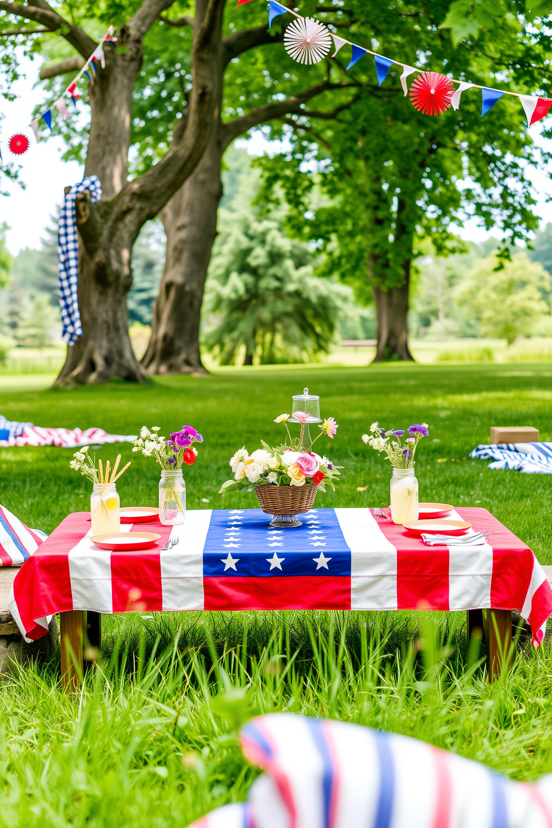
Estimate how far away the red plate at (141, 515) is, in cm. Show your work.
Edge pixels: (119, 515), (158, 514)
Real size ≈ 16.5 cm
Apparent size = sqrt((158 - 119)^2 + (515 - 514)^2) = 39 px
Focal length ≈ 790 px
Distance from the camera = focal length * real size / apparent size = 790 * 16.5 / 39 = 334.2 cm
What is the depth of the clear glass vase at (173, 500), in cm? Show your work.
Edge pixels: (172, 470), (172, 525)
Real size ≈ 22.2 cm
Apparent size = 525 - 470 = 55 px
Distance from the camera = focal length * real size / apparent size = 790 * 22.2 / 55 = 318.9 cm
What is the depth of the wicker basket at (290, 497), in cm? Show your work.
Edge pixels: (255, 492), (318, 489)
Real size ≈ 24.5 cm
Apparent size = sqrt((318 - 255)^2 + (492 - 489)^2) = 63 px
Distance from the camera = focal length * real size / apparent size = 790 * 24.5 / 63 = 307.2 cm
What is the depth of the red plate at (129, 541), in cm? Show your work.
Edge pixels: (91, 541), (160, 536)
Real size ≈ 25.3 cm
Apparent size = sqrt((160 - 91)^2 + (541 - 536)^2) = 69 px
Distance from the camera = focal length * real size / apparent size = 790 * 25.3 / 69 = 289.7 cm
